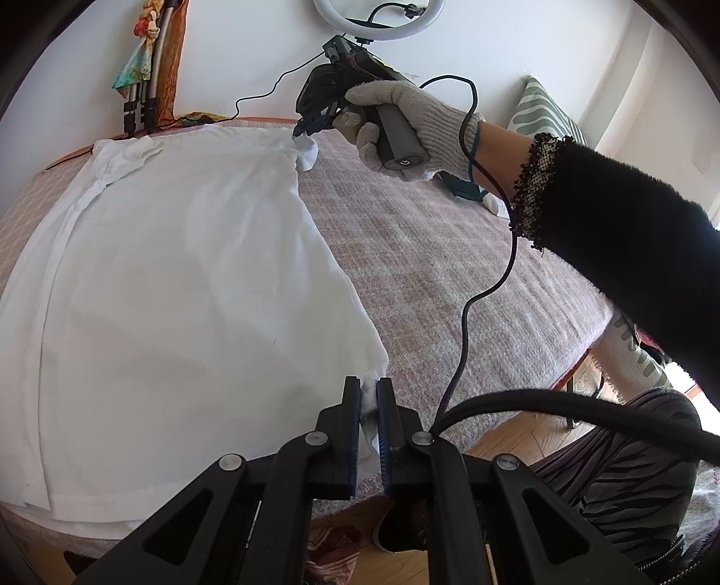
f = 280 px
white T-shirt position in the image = (179,278)
